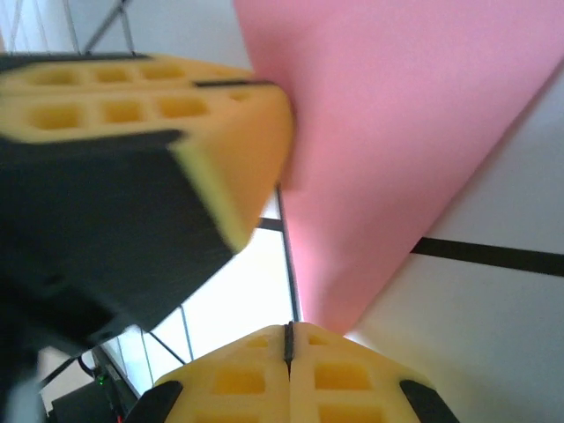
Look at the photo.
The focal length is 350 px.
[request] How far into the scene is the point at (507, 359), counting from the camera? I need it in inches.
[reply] Around 2.6 in.
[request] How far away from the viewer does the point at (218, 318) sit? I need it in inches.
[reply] Around 6.4 in.
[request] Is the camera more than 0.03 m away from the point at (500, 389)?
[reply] Yes.
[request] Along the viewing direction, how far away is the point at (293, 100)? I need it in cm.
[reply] Around 9.4 cm.
